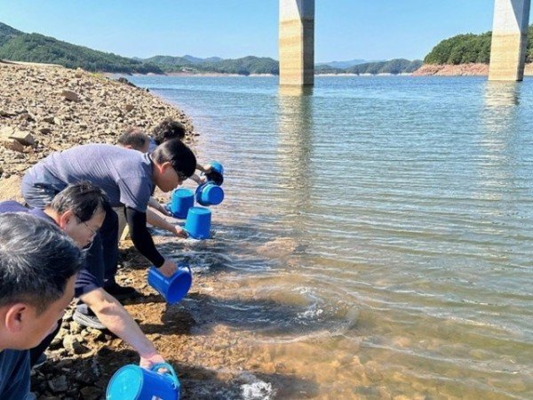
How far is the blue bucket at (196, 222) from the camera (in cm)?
490.6
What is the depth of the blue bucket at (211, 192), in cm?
584.0
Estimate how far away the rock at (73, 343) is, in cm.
323.8
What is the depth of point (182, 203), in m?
5.508
